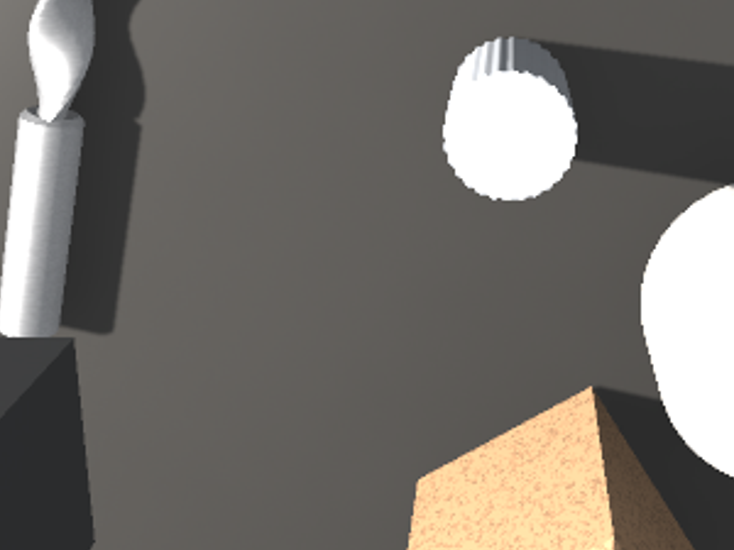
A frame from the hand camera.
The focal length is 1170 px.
I'd like to know the distance between the cap at (510, 121) and point (299, 482). Measure in cm.
Answer: 9 cm
As seen in the photo, which lies farther from the camera: the cap at (510, 121) or point (656, 509)?
Answer: Point (656, 509)
Between point (730, 37) and point (106, 546), which is further from where the shot was taken?
Answer: Point (106, 546)
Determine the distance from point (226, 512) to point (106, 546). Measure in cm.
Answer: 2 cm
distance camera point (659, 177)
Measure in cm.
Answer: 19 cm
What's the z-distance of point (299, 482) from the camera? Measure in cm.
Answer: 22 cm
If I'm looking through this camera, how far away is point (226, 512)? Measure in cm.
Answer: 22 cm
the depth at point (527, 243)? Measure in cm.
Answer: 20 cm
